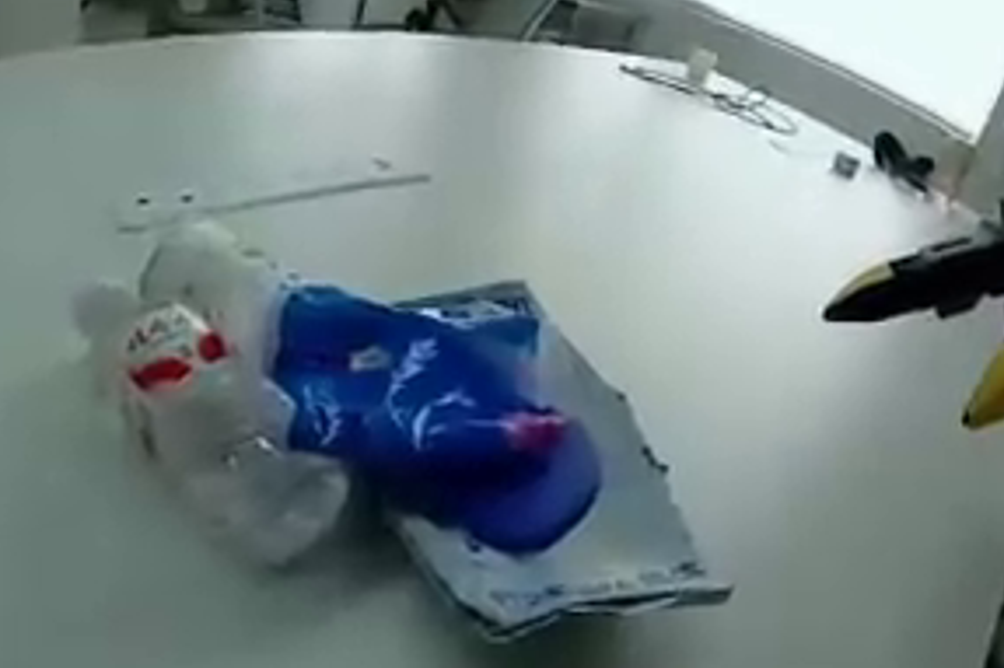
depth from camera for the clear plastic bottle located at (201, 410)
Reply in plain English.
I'd say 26.3 cm.
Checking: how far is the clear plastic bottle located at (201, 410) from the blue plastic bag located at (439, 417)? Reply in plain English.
Straight line: 9.2 cm.
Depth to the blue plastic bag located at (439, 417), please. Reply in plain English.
28.2 cm from the camera.
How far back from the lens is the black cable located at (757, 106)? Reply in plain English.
160.1 cm.
